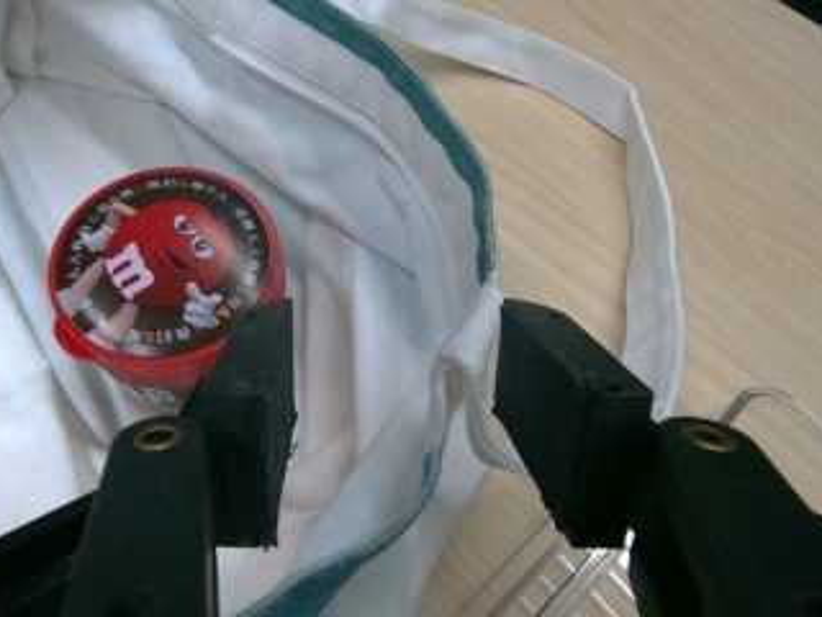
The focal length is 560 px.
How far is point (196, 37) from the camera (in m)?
0.20
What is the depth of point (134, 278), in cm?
15.0
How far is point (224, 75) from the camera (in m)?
0.20
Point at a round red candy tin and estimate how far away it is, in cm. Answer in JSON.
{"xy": [165, 255], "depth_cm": 15.3}
